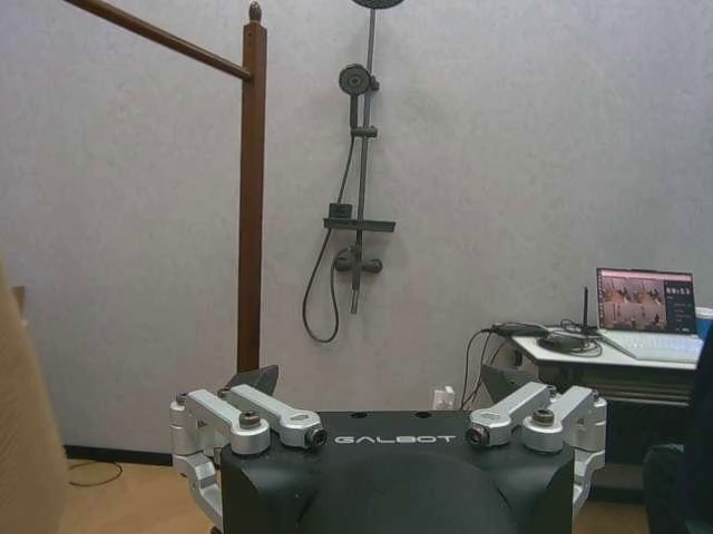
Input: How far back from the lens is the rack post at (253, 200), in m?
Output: 0.963 m, roughly.
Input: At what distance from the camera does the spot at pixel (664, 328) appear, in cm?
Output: Its depth is about 156.3 cm.
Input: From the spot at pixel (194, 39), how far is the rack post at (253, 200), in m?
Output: Estimated: 1.195 m.
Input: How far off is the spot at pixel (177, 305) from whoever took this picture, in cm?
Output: It's 188.8 cm away.
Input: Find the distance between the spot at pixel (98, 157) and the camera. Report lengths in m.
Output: Looks like 1.848 m.
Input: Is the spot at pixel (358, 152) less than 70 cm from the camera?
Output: Nope
